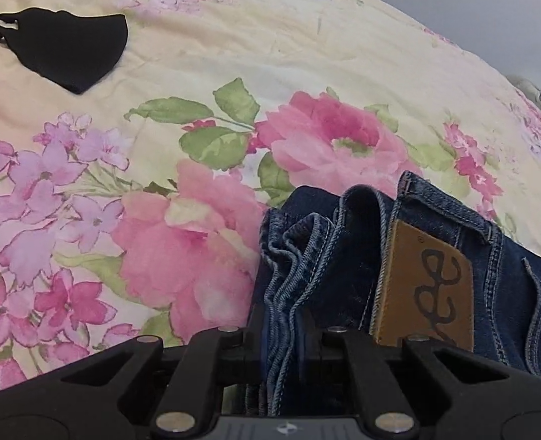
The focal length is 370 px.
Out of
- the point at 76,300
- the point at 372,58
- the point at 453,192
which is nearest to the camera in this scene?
the point at 76,300

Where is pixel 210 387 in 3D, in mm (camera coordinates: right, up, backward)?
(-13, -35, -72)

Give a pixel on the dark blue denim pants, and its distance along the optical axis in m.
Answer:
[434, 241], 0.165 m

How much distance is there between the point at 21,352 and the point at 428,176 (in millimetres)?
312

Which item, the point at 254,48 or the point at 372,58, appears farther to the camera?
the point at 372,58

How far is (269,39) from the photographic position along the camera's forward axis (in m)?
0.36

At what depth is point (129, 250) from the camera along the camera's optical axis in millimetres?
163

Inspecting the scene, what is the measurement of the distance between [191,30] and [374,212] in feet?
0.85

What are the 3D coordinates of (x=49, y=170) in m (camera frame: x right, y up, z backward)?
(-0.117, 0.027, -0.171)

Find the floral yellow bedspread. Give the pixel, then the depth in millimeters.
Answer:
(334, 42), 428 millimeters

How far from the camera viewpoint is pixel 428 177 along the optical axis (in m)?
0.30

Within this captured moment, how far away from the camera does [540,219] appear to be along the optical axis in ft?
1.19

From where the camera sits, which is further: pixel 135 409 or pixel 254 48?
pixel 254 48

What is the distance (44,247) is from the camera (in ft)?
0.48

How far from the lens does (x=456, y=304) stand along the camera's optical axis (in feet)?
0.48

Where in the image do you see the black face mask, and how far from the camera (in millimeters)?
(60, 42), 238 millimeters

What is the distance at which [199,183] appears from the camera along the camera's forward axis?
8.01 inches

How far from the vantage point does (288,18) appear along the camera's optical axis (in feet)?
1.40

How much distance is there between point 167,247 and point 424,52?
0.61 meters

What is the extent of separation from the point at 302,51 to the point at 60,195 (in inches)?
11.69
